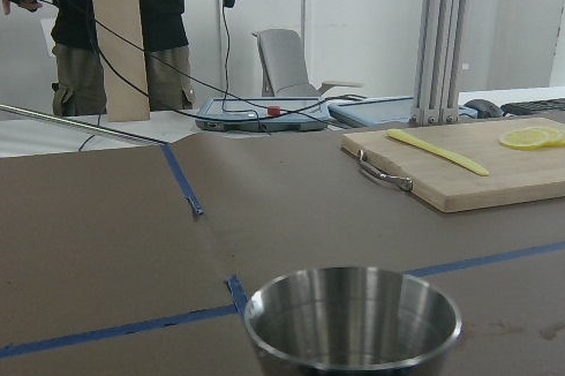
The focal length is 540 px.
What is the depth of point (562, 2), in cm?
236.3
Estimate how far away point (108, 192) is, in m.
0.535
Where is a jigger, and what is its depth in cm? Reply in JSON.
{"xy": [352, 343], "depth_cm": 18.1}
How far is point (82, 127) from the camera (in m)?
0.985
